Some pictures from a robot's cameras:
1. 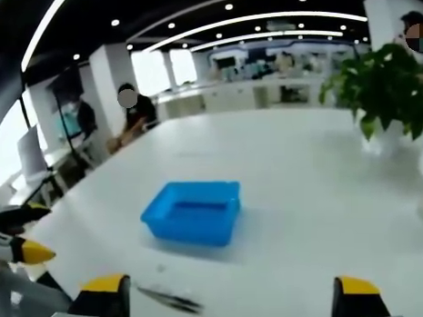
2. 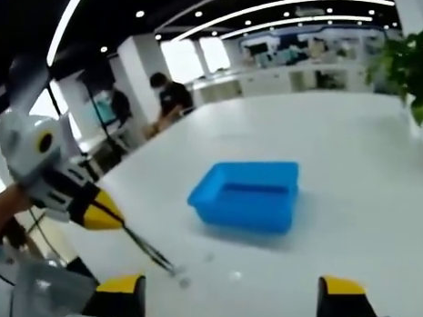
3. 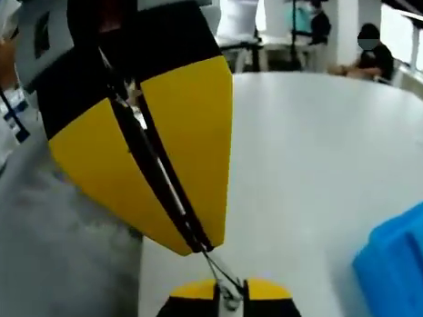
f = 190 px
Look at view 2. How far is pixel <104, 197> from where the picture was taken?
Roughly 21.1 centimetres
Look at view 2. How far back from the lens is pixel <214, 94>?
Roughly 337.8 centimetres
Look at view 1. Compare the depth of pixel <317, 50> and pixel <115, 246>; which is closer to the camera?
Pixel <115, 246>
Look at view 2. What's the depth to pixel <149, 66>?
Roughly 337.8 centimetres
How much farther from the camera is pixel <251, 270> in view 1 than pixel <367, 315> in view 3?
16.1 centimetres
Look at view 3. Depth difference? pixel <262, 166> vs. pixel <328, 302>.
Roughly 14.6 centimetres
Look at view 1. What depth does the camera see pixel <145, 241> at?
Roughly 34.9 centimetres
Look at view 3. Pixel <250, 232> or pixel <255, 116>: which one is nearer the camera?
Pixel <250, 232>
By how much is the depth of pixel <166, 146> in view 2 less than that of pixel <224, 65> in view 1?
396.5 centimetres
